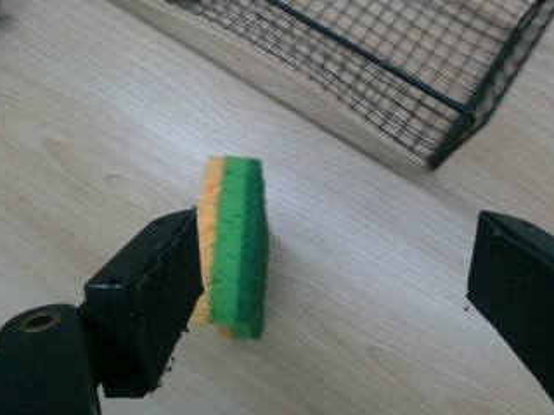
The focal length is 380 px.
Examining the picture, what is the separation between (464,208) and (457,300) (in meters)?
0.062

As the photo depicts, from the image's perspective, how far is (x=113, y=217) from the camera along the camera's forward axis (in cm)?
26.6

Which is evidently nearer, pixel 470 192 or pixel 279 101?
pixel 470 192

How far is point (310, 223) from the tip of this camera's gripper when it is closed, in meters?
0.145

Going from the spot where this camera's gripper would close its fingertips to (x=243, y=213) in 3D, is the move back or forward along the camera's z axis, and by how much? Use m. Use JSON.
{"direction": "forward", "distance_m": 0.047}

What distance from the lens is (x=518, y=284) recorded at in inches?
2.99

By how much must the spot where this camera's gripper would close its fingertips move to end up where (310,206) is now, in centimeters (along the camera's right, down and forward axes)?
(0.7, -0.9, 14.8)

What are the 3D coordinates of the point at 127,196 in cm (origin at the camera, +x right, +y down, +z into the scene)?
(-10.4, -0.8, 26.9)

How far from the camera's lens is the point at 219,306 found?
149 millimetres

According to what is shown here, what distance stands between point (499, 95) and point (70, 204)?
27.7cm

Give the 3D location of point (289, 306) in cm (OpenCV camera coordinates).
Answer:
(0.9, 6.5, 24.4)

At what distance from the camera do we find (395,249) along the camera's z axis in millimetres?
247

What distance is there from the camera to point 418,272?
243mm

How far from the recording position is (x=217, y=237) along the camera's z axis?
155 mm

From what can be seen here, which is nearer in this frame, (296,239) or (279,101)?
(296,239)

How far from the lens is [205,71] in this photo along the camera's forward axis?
0.289 metres

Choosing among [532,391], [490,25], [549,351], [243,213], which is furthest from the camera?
[490,25]

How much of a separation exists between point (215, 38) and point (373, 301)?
0.229 m

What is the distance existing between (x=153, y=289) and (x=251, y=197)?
9.3cm

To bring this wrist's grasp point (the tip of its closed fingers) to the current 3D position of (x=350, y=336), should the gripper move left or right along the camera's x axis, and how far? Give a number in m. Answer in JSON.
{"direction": "right", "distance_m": 0.031}

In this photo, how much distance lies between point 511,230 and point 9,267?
0.968 ft

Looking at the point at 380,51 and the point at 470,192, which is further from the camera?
the point at 380,51

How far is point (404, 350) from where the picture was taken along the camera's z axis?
231 millimetres

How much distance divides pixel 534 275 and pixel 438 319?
0.595ft

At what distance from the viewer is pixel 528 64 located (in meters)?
0.272

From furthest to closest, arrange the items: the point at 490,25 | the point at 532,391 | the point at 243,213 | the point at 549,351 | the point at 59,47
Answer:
1. the point at 59,47
2. the point at 490,25
3. the point at 532,391
4. the point at 243,213
5. the point at 549,351

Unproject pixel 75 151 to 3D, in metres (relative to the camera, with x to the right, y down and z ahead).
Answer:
(-0.145, -0.041, 0.280)
